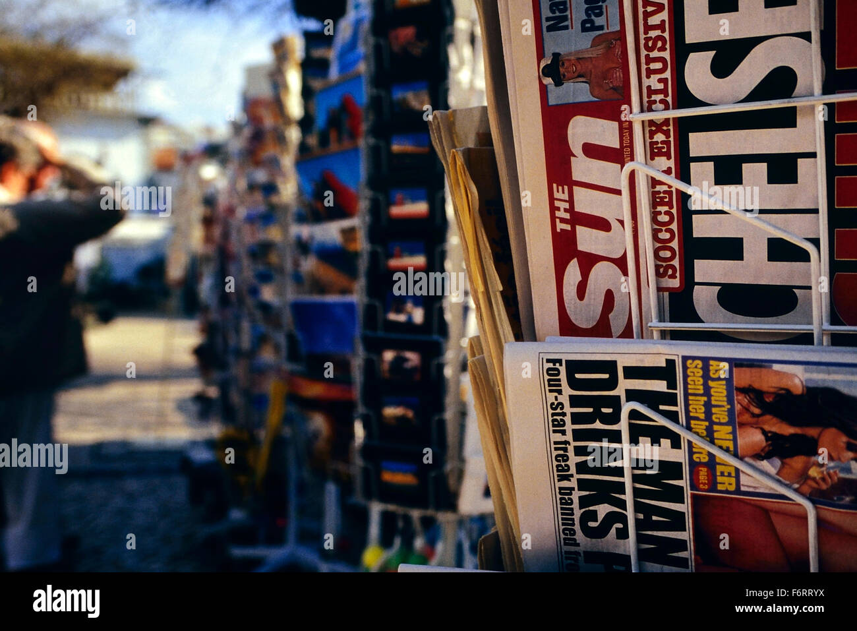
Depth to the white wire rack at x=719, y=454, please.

approximately 0.626 m

